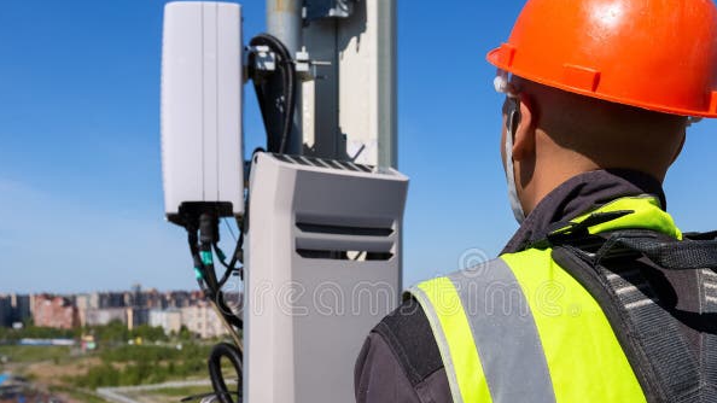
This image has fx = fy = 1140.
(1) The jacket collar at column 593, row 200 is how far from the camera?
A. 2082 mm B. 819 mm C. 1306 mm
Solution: C
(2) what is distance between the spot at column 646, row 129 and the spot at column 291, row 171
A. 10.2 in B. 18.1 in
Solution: B
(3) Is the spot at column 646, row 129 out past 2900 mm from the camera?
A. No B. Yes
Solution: A
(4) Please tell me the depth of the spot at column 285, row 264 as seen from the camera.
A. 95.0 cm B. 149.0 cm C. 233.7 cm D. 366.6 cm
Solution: B
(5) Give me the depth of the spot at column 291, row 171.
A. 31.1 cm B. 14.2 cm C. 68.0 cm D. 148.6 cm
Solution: D
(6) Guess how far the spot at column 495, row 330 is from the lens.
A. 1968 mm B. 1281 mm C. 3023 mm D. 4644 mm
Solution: B
